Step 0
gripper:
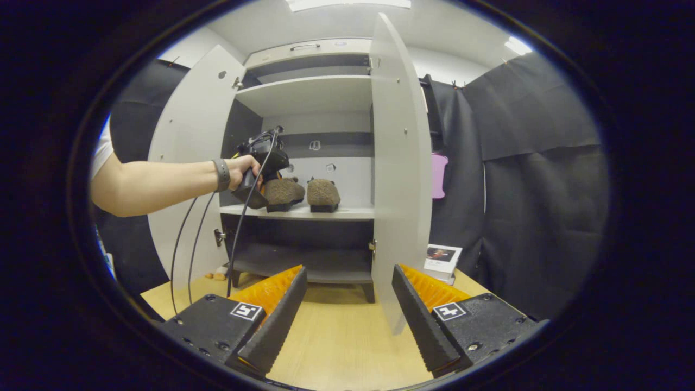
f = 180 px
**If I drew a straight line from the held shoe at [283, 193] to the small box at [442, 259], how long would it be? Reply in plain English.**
23.1in

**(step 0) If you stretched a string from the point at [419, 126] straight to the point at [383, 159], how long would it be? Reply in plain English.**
roughly 6.7in

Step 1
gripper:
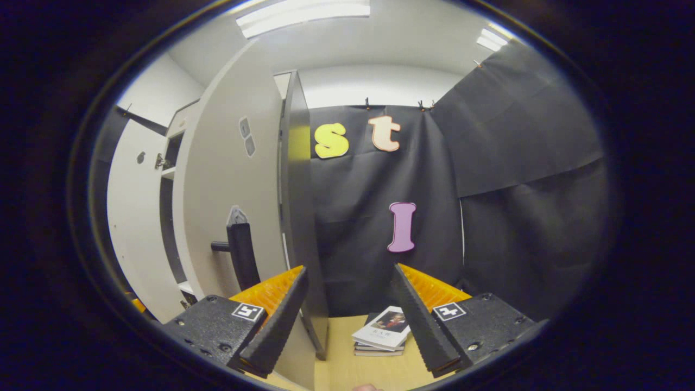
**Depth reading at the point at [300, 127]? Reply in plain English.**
Somewhere near 18.0in.

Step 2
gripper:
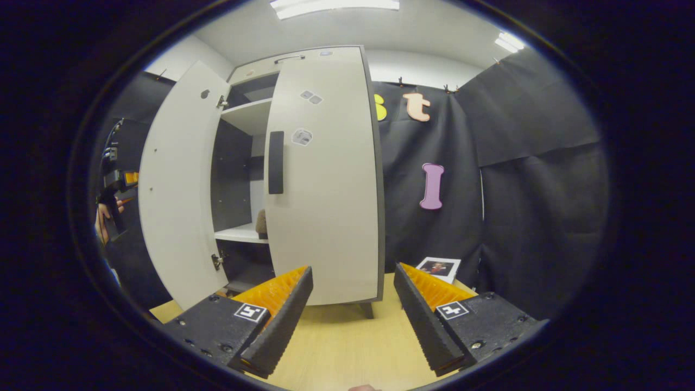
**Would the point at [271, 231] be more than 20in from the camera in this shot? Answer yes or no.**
no

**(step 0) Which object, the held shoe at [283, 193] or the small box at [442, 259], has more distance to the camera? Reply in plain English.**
The small box is the farther one.

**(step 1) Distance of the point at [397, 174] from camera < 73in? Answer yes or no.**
yes

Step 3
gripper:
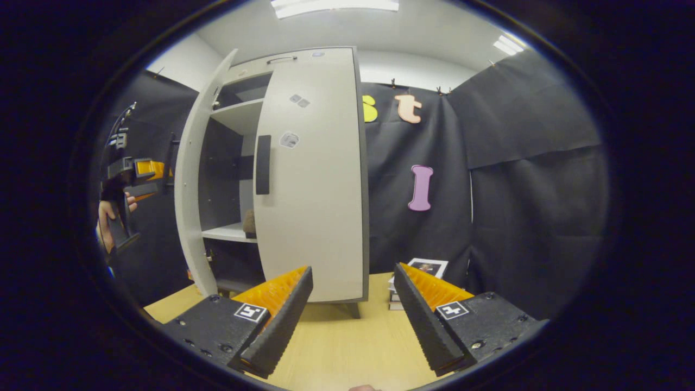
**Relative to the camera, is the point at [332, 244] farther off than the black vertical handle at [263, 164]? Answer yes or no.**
yes

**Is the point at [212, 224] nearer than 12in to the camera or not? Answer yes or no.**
no

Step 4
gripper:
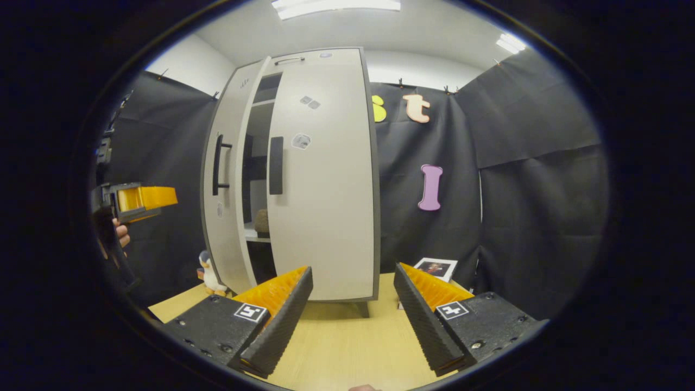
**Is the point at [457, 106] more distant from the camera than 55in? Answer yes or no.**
no

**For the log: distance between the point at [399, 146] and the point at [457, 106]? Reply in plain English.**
Estimated: 24.6in.

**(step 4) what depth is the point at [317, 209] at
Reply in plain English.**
Roughly 15.0in from the viewpoint.

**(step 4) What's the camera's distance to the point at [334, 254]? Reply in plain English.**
Roughly 15.4in from the viewpoint.

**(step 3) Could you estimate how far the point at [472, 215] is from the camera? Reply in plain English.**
Roughly 36.1in from the viewpoint.

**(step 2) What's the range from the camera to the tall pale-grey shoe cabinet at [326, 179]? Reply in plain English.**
It's roughly 14.3in from the lens.

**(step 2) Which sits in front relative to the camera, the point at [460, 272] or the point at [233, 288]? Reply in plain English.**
It looks like the point at [233, 288] is nearer.

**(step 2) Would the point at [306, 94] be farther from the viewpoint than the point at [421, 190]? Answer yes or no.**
no

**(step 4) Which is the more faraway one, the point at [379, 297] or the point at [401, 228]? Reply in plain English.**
The point at [401, 228], by depth.

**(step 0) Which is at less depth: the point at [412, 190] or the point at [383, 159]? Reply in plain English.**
The point at [412, 190] sits closer.

